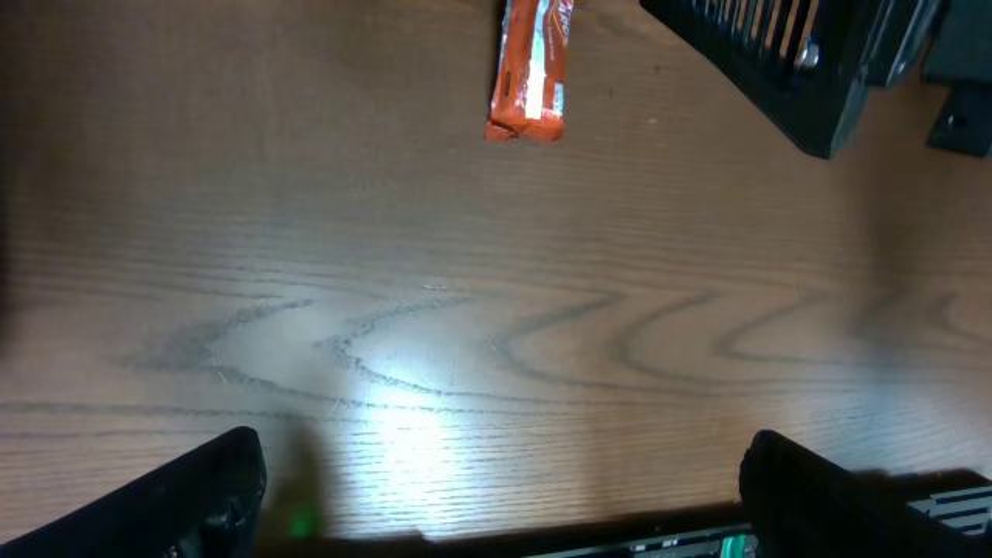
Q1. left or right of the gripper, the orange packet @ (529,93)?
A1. Horizontally, the orange packet @ (529,93) is offset from the gripper to the right.

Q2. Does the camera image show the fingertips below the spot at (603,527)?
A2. No.

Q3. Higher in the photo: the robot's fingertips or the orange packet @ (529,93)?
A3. In the photo, the orange packet @ (529,93) appears higher than the robot's fingertips.

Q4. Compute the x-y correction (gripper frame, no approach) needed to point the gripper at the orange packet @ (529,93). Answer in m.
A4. To center the orange packet @ (529,93) on the tool axis, the gripper moves 0.018 m right and 0.039 m up.

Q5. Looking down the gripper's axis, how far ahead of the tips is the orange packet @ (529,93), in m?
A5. Projected onto the approach axis, the distance from the fingertips to the orange packet @ (529,93) comes to 0.255 m.

